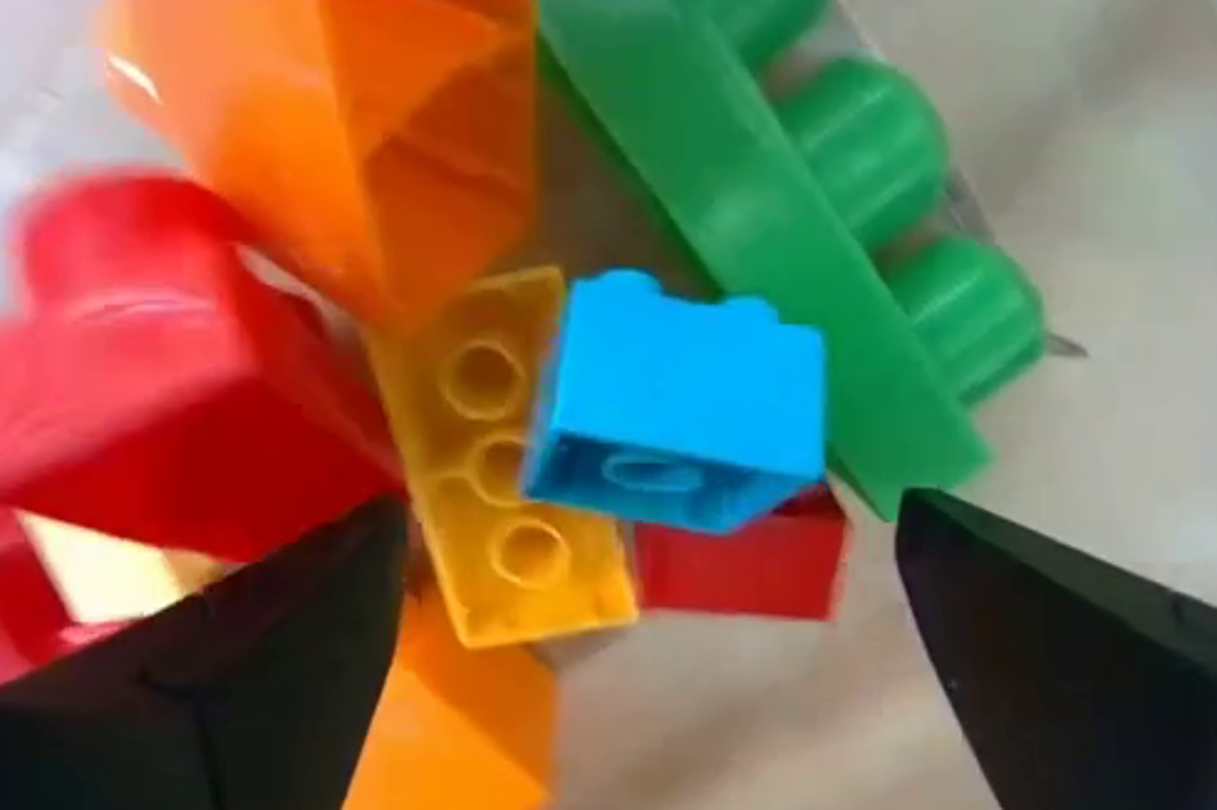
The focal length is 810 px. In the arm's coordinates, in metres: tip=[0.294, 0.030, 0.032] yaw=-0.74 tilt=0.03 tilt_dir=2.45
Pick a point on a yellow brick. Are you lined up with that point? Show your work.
Yellow brick: at (526, 558)
Where the gripper would land: (661, 522)
Error right in the picture ≈ -0.020 m
Error up in the picture ≈ -0.011 m
Picture right, in the arm's axes = (cos(yaw), sin(yaw)) = (cos(-0.74), sin(-0.74)) = (0.738, -0.674)
Picture up, in the arm's axes = (-sin(yaw), cos(yaw)) = (0.674, 0.738)
Move = error right × picture right + error up × picture up = -0.020 × (0.738, -0.674) + (-0.011) × (0.674, 0.738) = (-0.022, 0.005) m
Goal = tip + move = (0.294, 0.030) + (-0.022, 0.005) = (0.272, 0.035) m
Length of the move = √((-0.022)² + 0.005²) = 0.023 m
Lined up (within 0.02 m)? 0.023 ≥ 0.02, so no
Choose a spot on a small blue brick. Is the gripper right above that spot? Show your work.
Small blue brick: at (675, 424)
Where the gripper would land: (661, 522)
Error right in the picture ≈ 0.000 m
Error up in the picture ≈ 0.021 m
Picture right, in the arm's axes = (cos(yaw), sin(yaw)) = (cos(-0.74), sin(-0.74)) = (0.738, -0.674)
Picture up, in the arm's axes = (-sin(yaw), cos(yaw)) = (0.674, 0.738)
Move = error right × picture right + error up × picture up = 0.000 × (0.738, -0.674) + 0.021 × (0.674, 0.738) = (0.014, 0.015) m
Goal = tip + move = (0.294, 0.030) + (0.014, 0.015) = (0.308, 0.045) m
Length of the move = √(0.014² + 0.015²) = 0.021 m
Lined up (within 0.02 m)? 0.021 ≥ 0.02, so no
